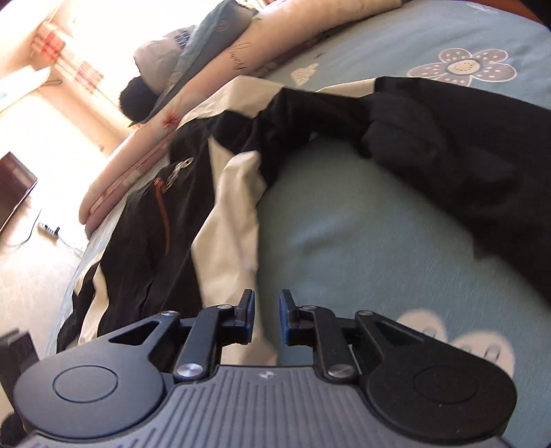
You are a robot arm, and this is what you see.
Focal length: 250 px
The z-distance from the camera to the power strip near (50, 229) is 1.533 m.
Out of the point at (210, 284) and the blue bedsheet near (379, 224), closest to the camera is the blue bedsheet near (379, 224).
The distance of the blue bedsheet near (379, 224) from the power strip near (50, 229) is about 2.263 m.
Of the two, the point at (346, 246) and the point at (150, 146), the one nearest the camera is the point at (346, 246).
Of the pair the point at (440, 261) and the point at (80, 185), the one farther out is the point at (80, 185).
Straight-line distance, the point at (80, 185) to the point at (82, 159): 0.328 m.
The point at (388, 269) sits 0.151 m from the camera.
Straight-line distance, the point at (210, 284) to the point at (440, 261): 0.179 m.
